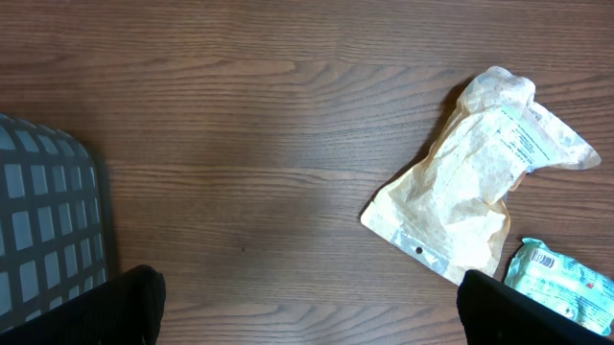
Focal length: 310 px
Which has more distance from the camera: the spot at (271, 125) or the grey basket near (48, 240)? the spot at (271, 125)
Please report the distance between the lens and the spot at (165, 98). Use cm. about 35.7 cm
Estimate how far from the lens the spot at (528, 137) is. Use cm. about 30.6 cm
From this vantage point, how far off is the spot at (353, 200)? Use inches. about 14.4 in
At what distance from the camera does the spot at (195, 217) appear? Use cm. about 36.1 cm
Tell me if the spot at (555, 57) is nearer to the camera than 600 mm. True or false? true
